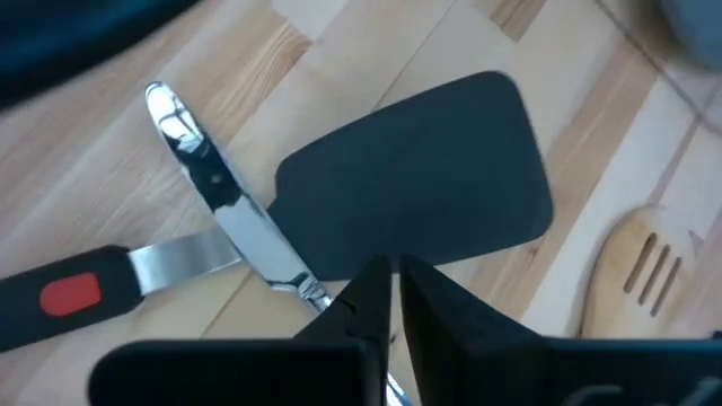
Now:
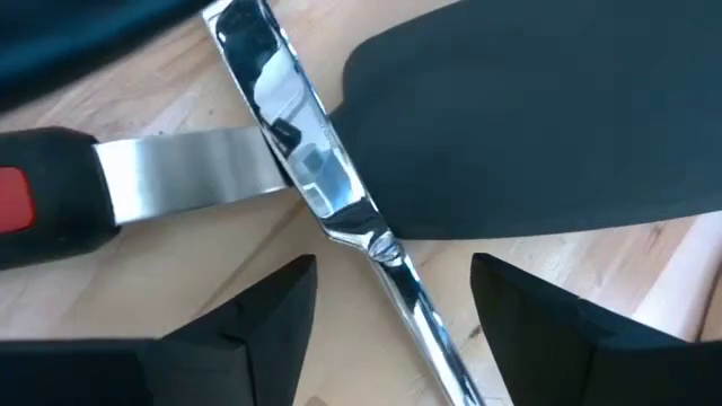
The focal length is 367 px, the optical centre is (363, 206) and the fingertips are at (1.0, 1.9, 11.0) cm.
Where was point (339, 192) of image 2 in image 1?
[277, 258]
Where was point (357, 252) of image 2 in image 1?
[290, 294]
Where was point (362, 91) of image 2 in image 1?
[289, 189]
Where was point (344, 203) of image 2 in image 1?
[281, 265]
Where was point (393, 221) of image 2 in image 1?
[318, 272]
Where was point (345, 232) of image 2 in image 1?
[283, 283]
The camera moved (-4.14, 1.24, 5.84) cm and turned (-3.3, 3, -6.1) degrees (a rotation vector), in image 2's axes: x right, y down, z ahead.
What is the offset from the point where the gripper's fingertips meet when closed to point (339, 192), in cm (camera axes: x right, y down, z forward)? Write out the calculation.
Same point in image 1: (277, 258)
Lens distortion: small
Without the rotation = (277, 258) rotated by (3.3, -3, 6.1) degrees = (253, 227)
Shift in x = 253 - 339 = -86 px
Pixels from centre = 253 - 363 = -110 px
Depth = (focal length · move right - pixels from centre · move ahead) / shift = (367 · (-4.14) - (-110) · 5.84) / (-86) = (-1519.38 - (-642.4)) / (-86) = -876.98 / (-86) = 10.2 cm
Right of the camera = (x - centre x) · depth / focal length = (339 - 363) · 10.2 / 367 = -0.7 cm
Down from the camera = (y - centre y) · depth / focal length = (192 - 206) · 10.2 / 367 = -0.4 cm
Offset = (right, down, depth) - fingertips = (-0.7, -0.4, 10.2) - (1.0, 1.9, 11.0) = (-1.7, -2.3, -0.8) cm
Between the fingers? no
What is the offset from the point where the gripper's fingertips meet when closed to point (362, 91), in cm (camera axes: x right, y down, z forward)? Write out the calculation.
Same point in image 1: (289, 189)
Lens distortion: small
Without the rotation = (289, 189) rotated by (3.3, -3, 6.1) degrees = (272, 158)
Shift in x = 272 - 362 = -90 px
Pixels from centre = 272 - 363 = -91 px
Depth = (focal length · move right - pixels from centre · move ahead) / shift = (367 · (-4.14) - (-91) · 5.84) / (-90) = (-1519.38 - (-531.44)) / (-90) = -987.94 / (-90) = 11.0 cm
Right of the camera = (x - centre x) · depth / focal length = (362 - 363) · 11.0 / 367 = 0.0 cm
Down from the camera = (y - centre y) · depth / focal length = (91 - 206) · 11.0 / 367 = -3.4 cm
Offset = (right, down, depth) - fingertips = (0.0, -3.4, 11.0) - (1.0, 1.9, 11.0) = (-1.0, -5.3, 0.0) cm
Between the fingers? no
